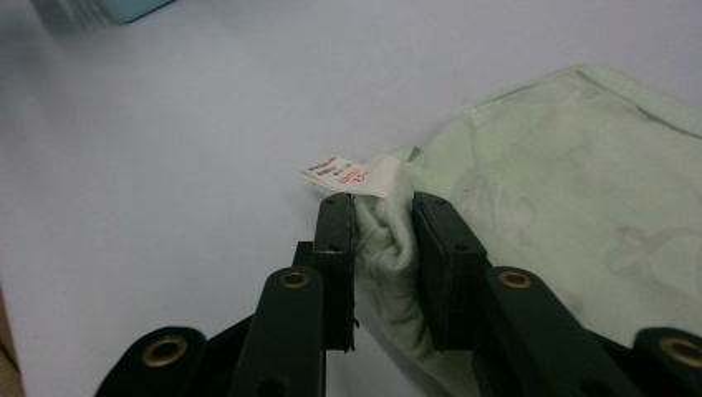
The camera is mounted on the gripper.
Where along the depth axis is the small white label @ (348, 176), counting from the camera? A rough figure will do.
Around 11 cm.

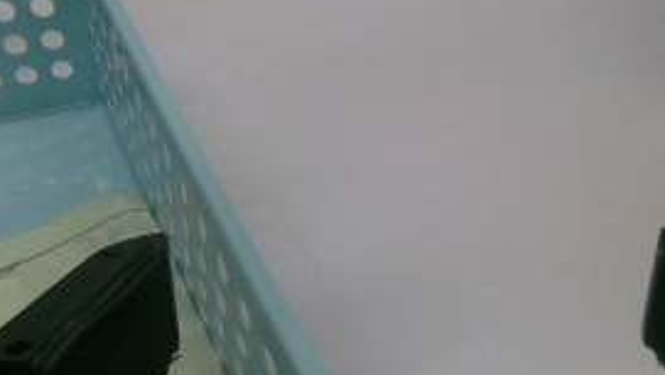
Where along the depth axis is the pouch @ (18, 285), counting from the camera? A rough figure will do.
Around 19 cm.

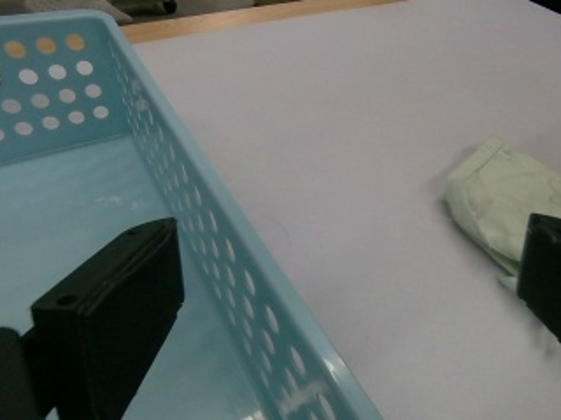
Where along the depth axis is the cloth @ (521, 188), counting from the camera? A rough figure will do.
Around 24 cm.

